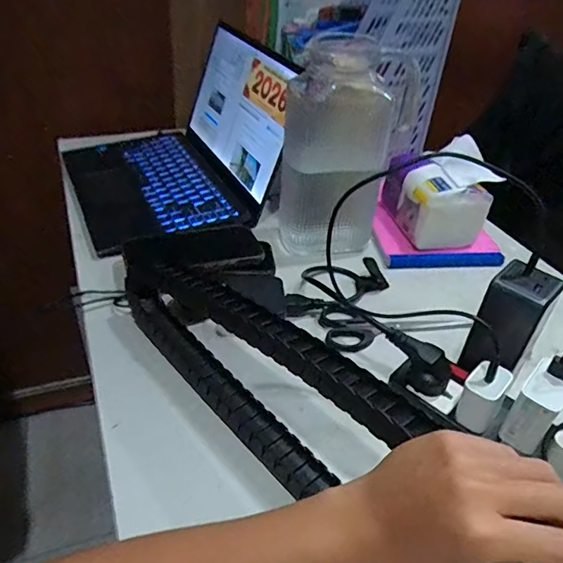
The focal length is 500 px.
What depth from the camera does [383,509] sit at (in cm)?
27.4

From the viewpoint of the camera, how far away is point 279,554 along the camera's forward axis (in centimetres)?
28.7

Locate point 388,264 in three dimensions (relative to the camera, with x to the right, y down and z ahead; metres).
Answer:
(0.144, -0.023, 0.671)

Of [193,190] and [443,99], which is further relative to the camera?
[443,99]

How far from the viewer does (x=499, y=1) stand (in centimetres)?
108.6

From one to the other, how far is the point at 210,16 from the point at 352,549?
1022mm

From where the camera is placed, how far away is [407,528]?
10.24 inches

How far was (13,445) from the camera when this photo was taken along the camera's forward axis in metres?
1.306

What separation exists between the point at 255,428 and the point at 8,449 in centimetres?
115.1

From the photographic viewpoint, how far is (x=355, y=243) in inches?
26.75

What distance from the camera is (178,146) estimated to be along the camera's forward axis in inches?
35.40

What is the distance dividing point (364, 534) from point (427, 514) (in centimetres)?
4.5

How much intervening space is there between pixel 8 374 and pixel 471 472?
4.318 feet

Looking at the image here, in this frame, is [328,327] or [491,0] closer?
[328,327]

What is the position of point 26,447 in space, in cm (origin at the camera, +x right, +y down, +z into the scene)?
(-66.5, 43.4, 130.1)

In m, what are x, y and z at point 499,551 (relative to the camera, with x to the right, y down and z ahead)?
(0.100, 0.124, 0.230)

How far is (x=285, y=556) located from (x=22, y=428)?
4.098ft

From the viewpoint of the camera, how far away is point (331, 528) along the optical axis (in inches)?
11.27

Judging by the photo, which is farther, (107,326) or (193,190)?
(193,190)

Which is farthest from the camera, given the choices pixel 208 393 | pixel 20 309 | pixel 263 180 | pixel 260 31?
pixel 20 309

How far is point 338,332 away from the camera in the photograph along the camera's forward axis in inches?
21.58

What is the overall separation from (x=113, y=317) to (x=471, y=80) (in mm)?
1038

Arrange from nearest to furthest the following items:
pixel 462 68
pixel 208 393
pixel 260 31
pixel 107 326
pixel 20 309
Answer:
1. pixel 208 393
2. pixel 107 326
3. pixel 260 31
4. pixel 20 309
5. pixel 462 68
